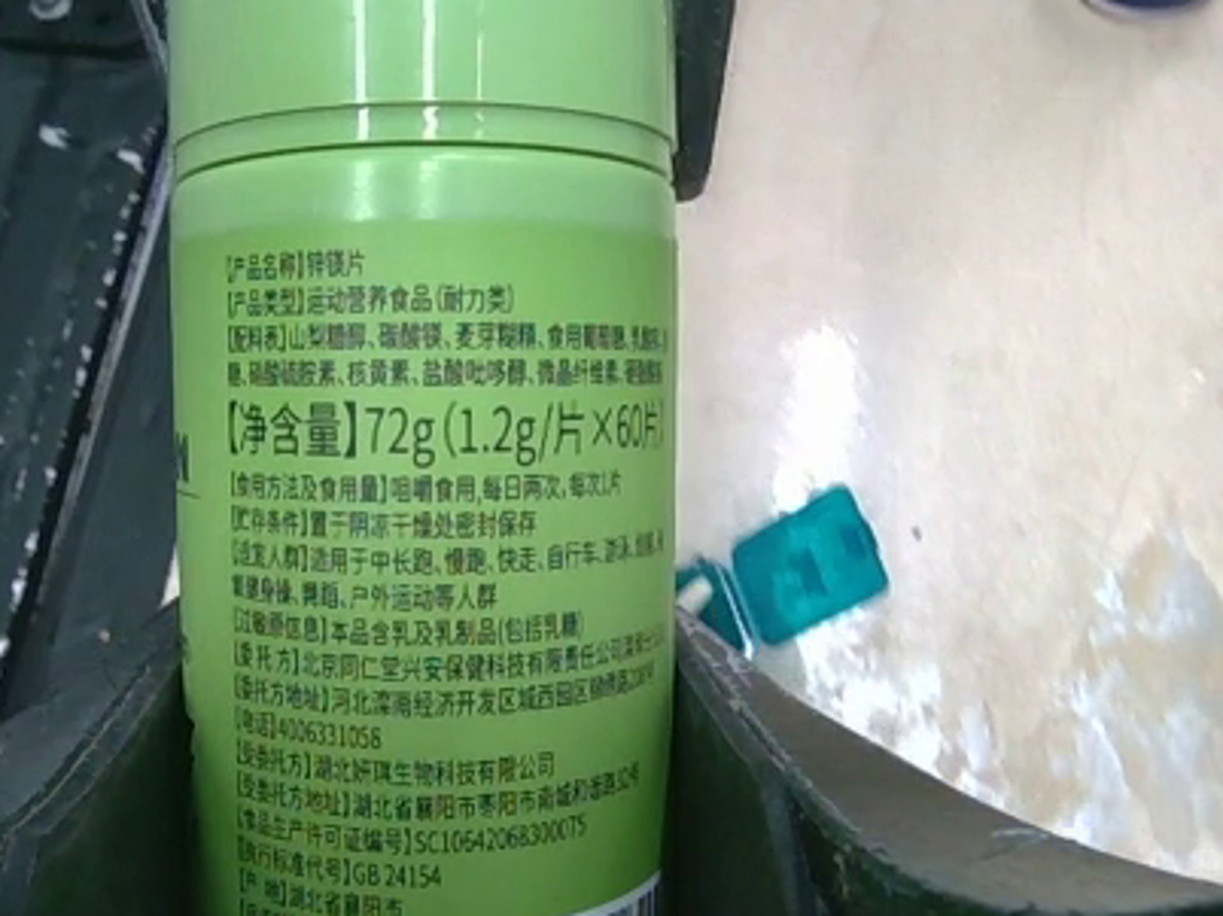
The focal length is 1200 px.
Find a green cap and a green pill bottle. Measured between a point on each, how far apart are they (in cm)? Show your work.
Green cap: at (415, 13), depth ≈ 9.3 cm
Green pill bottle: at (424, 126), depth ≈ 9.4 cm
Offset in the image plane ≈ 0.9 cm
Depth offset = 9.4 - 9.3 = 0.1 cm
Distance = √(offset in the image plane² + depth offset²) = √(0.9² + 0.1²) = 0.9 cm
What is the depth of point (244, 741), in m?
0.104
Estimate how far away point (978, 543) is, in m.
0.317
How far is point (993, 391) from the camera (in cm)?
33.2
